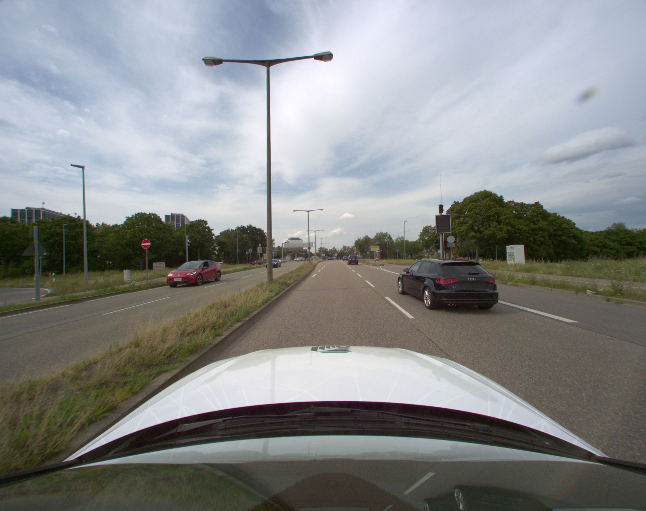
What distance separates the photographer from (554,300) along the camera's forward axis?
7.87 m

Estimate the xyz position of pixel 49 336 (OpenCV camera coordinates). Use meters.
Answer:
(-6.02, 1.77, 5.25)

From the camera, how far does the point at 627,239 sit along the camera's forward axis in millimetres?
78528

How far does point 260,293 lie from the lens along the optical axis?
8.16 metres

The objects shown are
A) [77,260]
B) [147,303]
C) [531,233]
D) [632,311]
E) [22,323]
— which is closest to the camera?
[632,311]

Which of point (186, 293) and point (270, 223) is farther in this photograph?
point (186, 293)

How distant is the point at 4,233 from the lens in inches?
1346

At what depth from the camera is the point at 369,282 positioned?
1349cm

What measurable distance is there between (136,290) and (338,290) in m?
11.7

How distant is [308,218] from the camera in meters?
45.2

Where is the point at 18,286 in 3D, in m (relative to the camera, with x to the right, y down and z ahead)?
(-33.43, 3.46, 26.18)

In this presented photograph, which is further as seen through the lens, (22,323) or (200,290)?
(200,290)

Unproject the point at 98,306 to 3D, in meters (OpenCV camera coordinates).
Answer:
(-8.64, 1.95, 9.09)

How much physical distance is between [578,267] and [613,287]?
901 cm

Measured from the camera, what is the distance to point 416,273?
7990 mm

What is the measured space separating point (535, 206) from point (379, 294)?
49541mm

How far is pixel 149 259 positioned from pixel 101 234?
1140 centimetres

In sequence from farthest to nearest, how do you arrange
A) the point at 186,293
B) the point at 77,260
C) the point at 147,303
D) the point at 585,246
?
the point at 585,246, the point at 77,260, the point at 186,293, the point at 147,303

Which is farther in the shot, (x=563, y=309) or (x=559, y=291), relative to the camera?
(x=559, y=291)

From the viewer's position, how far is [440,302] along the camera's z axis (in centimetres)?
607

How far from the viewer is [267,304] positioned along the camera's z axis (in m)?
6.85

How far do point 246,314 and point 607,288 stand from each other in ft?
39.1

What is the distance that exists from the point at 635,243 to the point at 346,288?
120 meters
